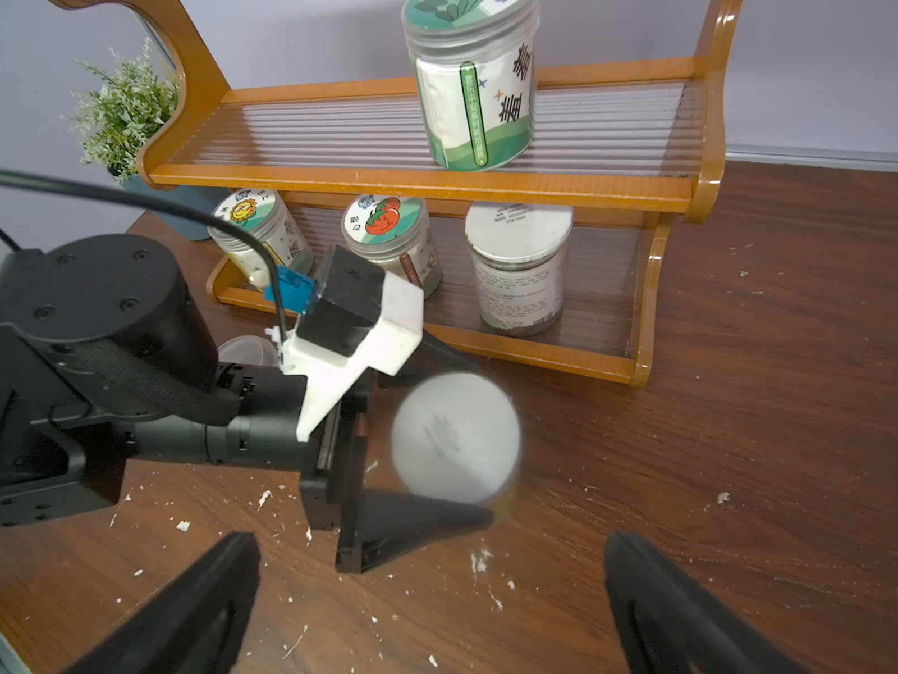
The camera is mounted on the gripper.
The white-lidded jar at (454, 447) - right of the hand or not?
yes

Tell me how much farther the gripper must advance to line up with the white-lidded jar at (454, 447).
12.3cm

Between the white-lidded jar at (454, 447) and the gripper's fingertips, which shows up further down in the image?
the gripper's fingertips

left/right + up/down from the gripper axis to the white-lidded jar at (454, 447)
right by 2.4cm, down by 7.6cm

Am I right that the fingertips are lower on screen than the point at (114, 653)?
no

